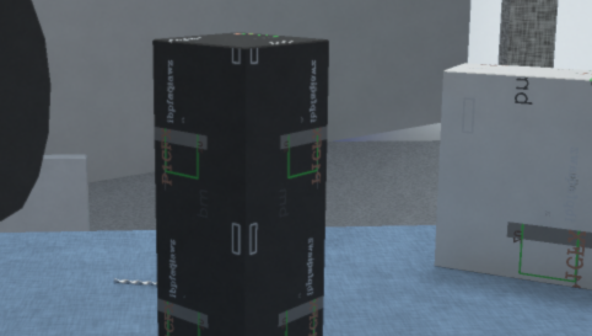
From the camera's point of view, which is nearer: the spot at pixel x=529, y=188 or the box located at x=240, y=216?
box located at x=240, y=216
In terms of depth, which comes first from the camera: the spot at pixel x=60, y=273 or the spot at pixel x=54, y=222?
spot at pixel x=60, y=273
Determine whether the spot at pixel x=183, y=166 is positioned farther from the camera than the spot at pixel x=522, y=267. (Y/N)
N
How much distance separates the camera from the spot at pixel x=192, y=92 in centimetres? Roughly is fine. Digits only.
52
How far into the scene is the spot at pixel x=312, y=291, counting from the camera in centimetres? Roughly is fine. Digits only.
57
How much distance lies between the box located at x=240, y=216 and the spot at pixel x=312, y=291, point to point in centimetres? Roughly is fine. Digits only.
8
